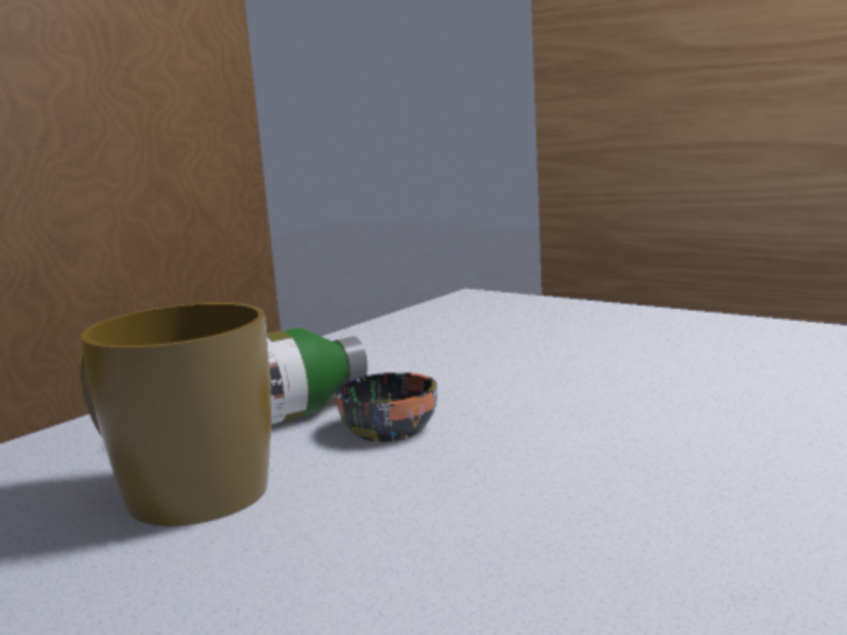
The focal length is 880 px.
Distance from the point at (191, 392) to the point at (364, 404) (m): 0.120m
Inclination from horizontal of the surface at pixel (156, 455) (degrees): 84°
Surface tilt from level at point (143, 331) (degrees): 89°
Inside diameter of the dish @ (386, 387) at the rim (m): 0.055m
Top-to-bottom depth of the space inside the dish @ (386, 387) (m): 0.022m
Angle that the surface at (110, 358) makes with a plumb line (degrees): 1°
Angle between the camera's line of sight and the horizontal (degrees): 14°
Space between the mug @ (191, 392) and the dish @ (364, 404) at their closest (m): 0.052m
